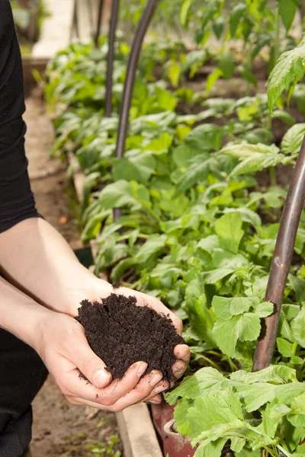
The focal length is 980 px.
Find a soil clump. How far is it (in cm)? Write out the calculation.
Pixel: (129, 335)
Opposite edges: (78, 309), (175, 359)
Size in the image = sqrt((175 - 78)^2 + (359 - 309)^2) = 109 px
True size: about 13.1 cm
Depth = focal length * true size / size in the image = 980 * 13.1 / 109 = 117.8 cm
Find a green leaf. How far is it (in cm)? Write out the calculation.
Pixel: (253, 157)
Opposite edges: (219, 153), (285, 158)
Size in the image = sqrt((285 - 219)^2 + (158 - 153)^2) = 66 px
True size: about 9.3 cm
Depth = focal length * true size / size in the image = 980 * 9.3 / 66 = 138.1 cm
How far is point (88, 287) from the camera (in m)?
1.244
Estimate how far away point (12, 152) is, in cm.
134.0
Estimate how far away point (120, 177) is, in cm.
179.7
